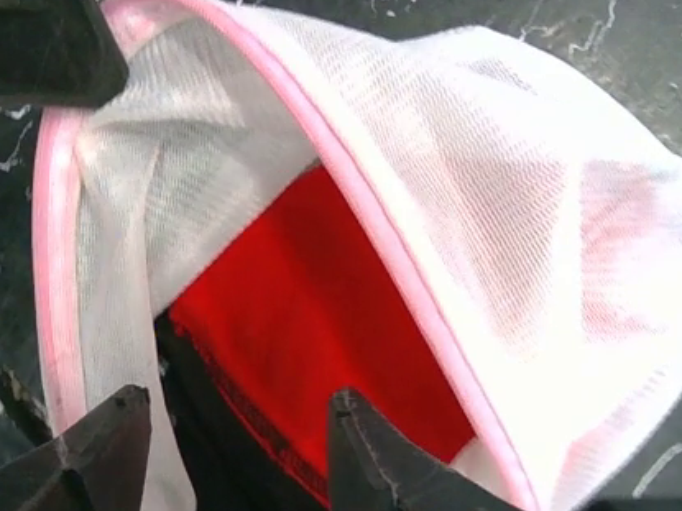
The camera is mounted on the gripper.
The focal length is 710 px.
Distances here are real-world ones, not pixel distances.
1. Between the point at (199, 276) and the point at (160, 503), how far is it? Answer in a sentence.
Measured point to point, the point at (160, 503) and the point at (199, 276) are 6.8 cm apart.
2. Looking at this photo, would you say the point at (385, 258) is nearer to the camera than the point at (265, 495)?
Yes
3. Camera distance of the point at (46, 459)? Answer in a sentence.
The scene depth at the point at (46, 459) is 9.4 cm.
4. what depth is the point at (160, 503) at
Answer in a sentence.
From the viewpoint of this photo, the point at (160, 503) is 19.0 cm away.
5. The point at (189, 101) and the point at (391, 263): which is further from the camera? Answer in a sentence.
Ranking the point at (189, 101) and the point at (391, 263) by depth, the farther comes out as the point at (189, 101).
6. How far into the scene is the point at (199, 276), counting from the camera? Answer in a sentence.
Along the camera's viewing axis, the point at (199, 276) is 21.7 cm out.
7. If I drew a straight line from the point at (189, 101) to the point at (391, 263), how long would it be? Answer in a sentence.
The point at (189, 101) and the point at (391, 263) are 7.1 cm apart.
